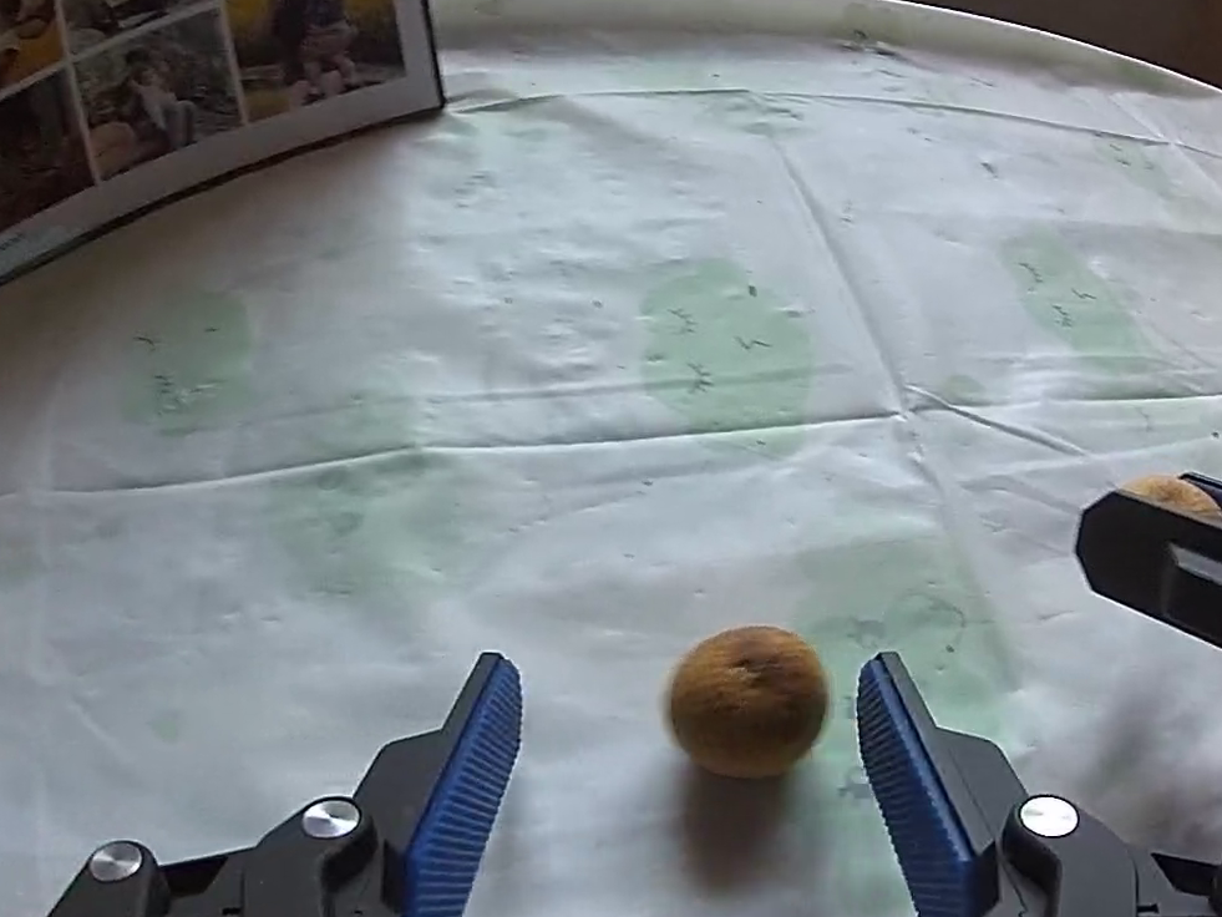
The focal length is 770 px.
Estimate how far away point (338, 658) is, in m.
0.135
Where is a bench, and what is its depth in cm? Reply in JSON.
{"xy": [567, 285], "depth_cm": 20.9}
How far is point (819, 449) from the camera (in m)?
0.177
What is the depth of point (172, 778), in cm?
11.4
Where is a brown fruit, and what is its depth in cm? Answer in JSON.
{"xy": [748, 703], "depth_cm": 11.6}
